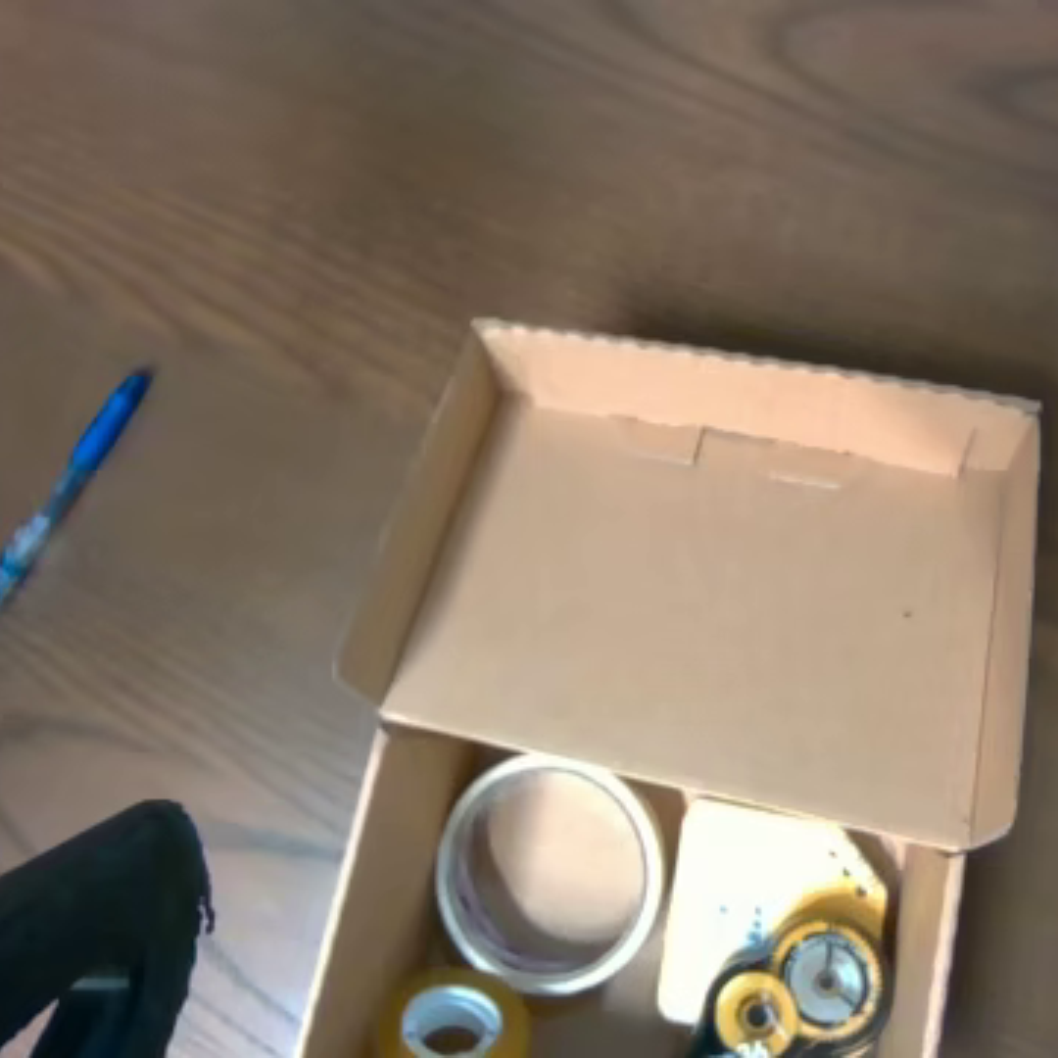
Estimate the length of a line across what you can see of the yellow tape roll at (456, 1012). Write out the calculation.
Real size ~ 5.1 cm
Edge pixels: (386, 1012), (527, 1012)
Apparent size = 527 - 386 = 141 px
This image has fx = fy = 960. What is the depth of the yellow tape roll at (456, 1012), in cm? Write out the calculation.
Distance = focal length * real size / apparent size = 960 * 5.1 / 141 = 34.7 cm
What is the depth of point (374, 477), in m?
0.44
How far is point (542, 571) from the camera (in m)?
0.34
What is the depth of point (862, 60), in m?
0.45
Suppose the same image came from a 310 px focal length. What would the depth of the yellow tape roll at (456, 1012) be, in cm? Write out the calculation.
Distance = focal length * real size / apparent size = 310 * 5.1 / 141 = 11.2 cm
